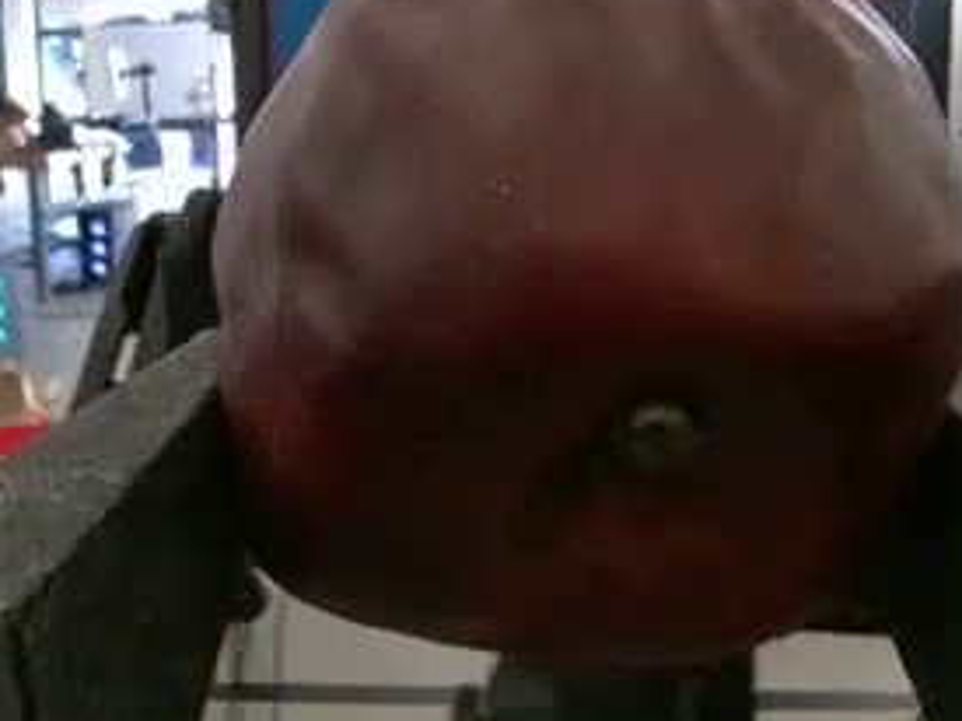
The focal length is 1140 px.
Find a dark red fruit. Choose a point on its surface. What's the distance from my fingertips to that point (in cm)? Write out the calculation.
Where the fingertips would meet: pixel (555, 398), depth ≈ 11.0 cm
Dark red fruit: pixel (592, 229), depth ≈ 7.3 cm
Forward = object depth - fingertip depth = 7.3 - 11.0 = -3.7 cm
Right of the fingertips ≈ -0.1 cm
Down from the fingertips ≈ -1.7 cm
Distance = sqrt(forward^2 + right^2 + down^2) = sqrt((-3.7)^2 + (-0.1)^2 + (-1.7)^2) = 4.1 cm
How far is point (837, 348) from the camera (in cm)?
7.4
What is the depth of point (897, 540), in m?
0.09
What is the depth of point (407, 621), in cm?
8.7
